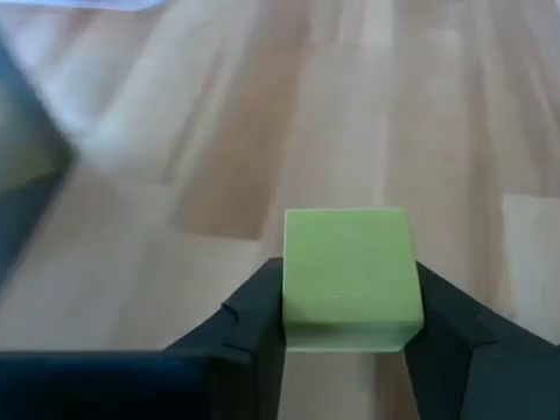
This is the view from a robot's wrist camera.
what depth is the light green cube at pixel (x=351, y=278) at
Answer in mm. 82
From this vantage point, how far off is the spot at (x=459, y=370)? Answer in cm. 6.6
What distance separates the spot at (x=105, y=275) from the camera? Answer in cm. 14.4
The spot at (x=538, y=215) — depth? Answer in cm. 13.2
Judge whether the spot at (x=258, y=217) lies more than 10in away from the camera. No.
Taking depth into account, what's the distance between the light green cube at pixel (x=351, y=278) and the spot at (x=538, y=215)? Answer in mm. 95
